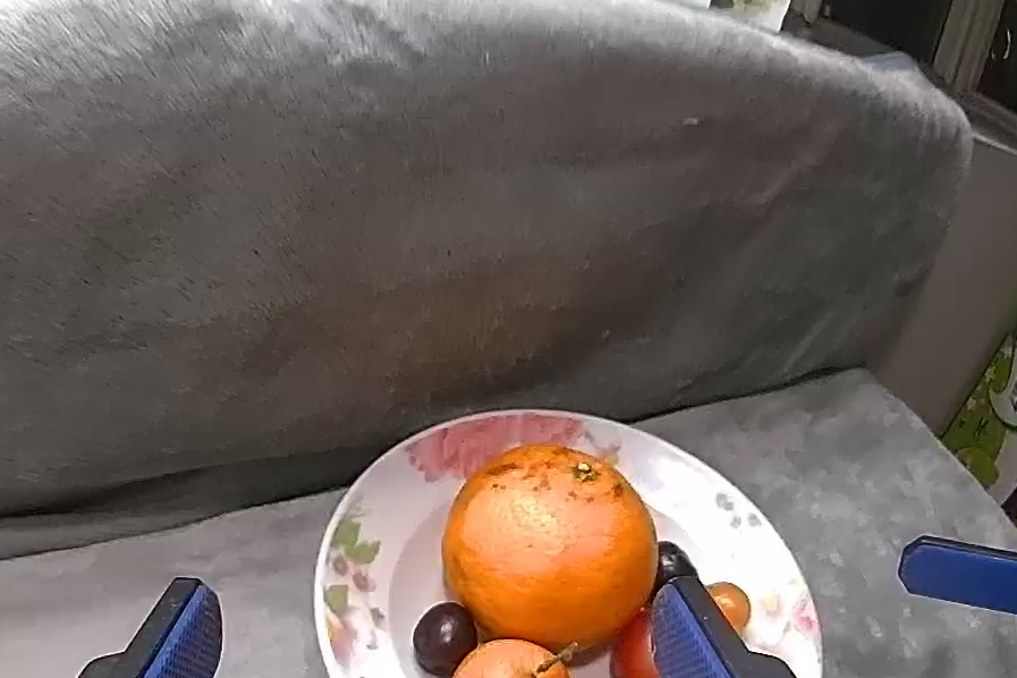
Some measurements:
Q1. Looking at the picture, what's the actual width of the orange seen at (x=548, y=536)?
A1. 6.9 cm

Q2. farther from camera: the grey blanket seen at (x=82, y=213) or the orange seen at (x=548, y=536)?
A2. the orange

